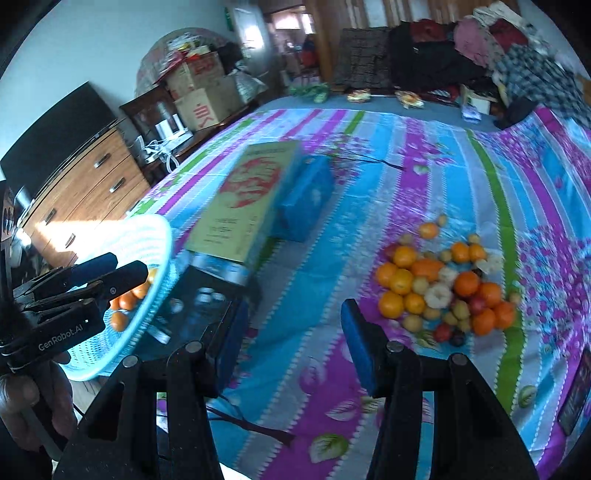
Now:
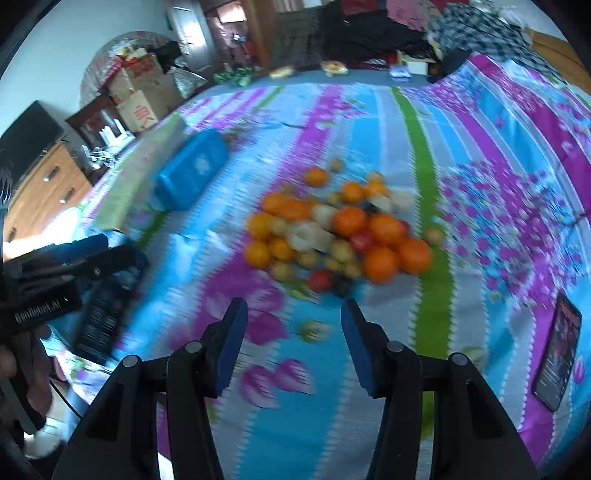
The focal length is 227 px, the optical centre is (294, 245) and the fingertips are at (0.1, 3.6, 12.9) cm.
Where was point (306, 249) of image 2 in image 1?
[438, 307]
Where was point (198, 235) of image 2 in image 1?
[323, 274]
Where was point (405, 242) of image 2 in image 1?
[500, 304]
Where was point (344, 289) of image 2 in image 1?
[460, 340]
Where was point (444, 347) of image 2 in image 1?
[514, 385]
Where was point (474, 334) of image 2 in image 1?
[531, 376]
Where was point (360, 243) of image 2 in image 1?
[478, 306]
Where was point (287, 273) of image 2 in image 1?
[416, 325]
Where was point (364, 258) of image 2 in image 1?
[475, 317]
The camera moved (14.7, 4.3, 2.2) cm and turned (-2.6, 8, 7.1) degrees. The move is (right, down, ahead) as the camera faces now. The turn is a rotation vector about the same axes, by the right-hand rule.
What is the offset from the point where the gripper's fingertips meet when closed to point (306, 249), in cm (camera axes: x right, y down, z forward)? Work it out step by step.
Match in image 1: (438, 307)
Lens distortion: too large to triangulate
Depth by eye ≈ 24.9 cm
Right of the camera = (x - centre x) * depth / focal length = (306 - 294) * 24.9 / 227 = 1.3 cm
Down from the camera = (y - centre y) * depth / focal length = (249 - 245) * 24.9 / 227 = 0.4 cm
From the fingertips = (right, down, depth) - fingertips = (1.3, 0.4, 24.9) - (0.1, 3.6, 12.9) = (1.2, -3.2, 12.0) cm
Between the fingers? no
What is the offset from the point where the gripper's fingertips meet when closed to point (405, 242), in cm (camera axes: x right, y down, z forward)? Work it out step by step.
Match in image 1: (500, 304)
Lens distortion: too large to triangulate
Depth by eye ≈ 23.7 cm
Right of the camera ≈ 12.6 cm
Down from the camera ≈ -0.4 cm
From the fingertips = (right, down, depth) - fingertips = (12.6, -0.4, 23.7) - (0.1, 3.6, 12.9) = (12.5, -4.0, 10.8) cm
Between the fingers? no
